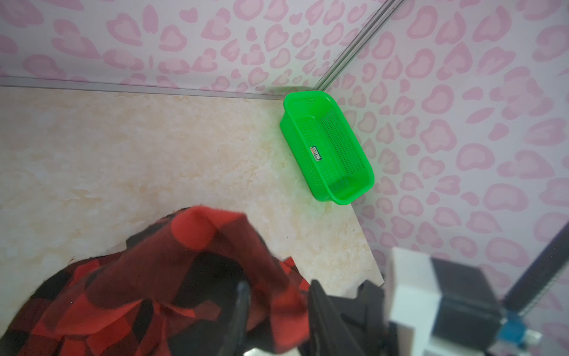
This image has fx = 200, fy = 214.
Prompt: Find the depth of the spot at (x=250, y=186).
Response: 56.3 cm

Prompt: Find the depth of the spot at (x=217, y=28).
Response: 47.4 cm

Prompt: Find the depth of the spot at (x=142, y=21).
Response: 40.5 cm

